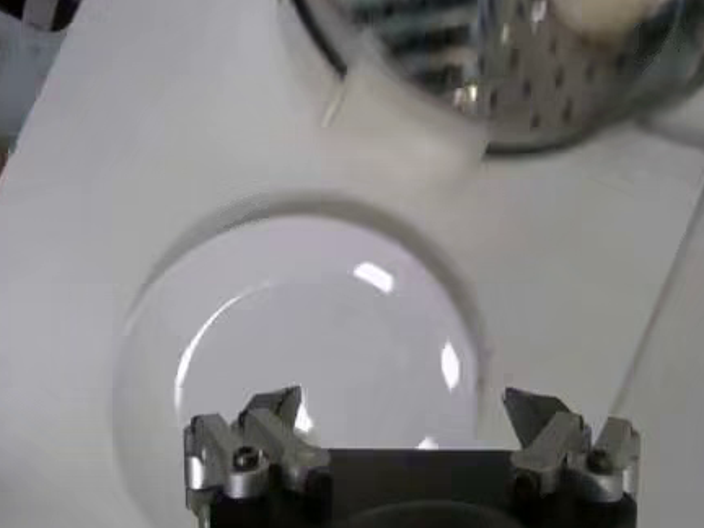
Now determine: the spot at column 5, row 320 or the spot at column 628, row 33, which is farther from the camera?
The spot at column 5, row 320
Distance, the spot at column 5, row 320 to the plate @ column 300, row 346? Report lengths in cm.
Around 23.8 cm
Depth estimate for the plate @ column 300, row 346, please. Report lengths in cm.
Around 46.6 cm
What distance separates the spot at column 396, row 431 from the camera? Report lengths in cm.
Around 48.3 cm
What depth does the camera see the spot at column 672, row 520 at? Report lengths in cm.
Around 51.0 cm
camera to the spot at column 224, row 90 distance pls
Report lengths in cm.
Around 46.0 cm
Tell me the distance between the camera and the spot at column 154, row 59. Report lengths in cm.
Around 45.2 cm
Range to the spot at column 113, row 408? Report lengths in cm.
Around 44.1 cm
